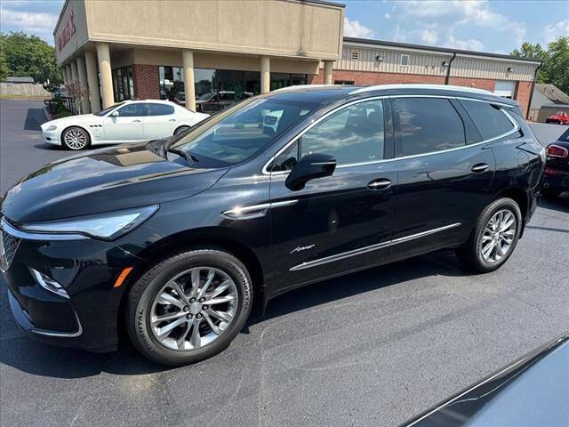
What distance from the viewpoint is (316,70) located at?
22.6 m

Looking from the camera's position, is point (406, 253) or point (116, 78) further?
point (116, 78)

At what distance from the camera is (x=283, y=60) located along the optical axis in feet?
69.5

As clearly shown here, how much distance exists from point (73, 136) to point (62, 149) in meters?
0.51

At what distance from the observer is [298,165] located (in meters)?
2.79

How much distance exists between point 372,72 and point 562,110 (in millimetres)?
21566

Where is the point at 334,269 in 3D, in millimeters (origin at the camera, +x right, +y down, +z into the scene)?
(398, 447, 3246)

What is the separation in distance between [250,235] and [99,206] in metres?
0.94

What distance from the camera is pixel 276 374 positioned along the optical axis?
267cm

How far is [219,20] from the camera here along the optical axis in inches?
699

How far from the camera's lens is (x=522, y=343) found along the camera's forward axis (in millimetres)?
3062

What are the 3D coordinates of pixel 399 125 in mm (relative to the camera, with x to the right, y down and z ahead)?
(970, -738, 3455)

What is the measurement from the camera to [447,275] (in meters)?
4.23

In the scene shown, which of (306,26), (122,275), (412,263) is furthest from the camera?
(306,26)

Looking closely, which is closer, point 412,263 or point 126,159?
point 126,159

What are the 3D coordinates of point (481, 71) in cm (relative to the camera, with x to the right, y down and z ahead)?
(1540, -1109, 3206)

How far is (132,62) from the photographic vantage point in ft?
59.6

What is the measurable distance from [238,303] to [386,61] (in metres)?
28.3

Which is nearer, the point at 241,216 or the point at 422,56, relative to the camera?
the point at 241,216

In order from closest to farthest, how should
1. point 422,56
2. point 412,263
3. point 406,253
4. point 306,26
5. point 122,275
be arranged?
point 122,275
point 406,253
point 412,263
point 306,26
point 422,56

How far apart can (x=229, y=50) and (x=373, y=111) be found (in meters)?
16.6

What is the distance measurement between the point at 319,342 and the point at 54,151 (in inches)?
441

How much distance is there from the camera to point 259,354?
2.86 m
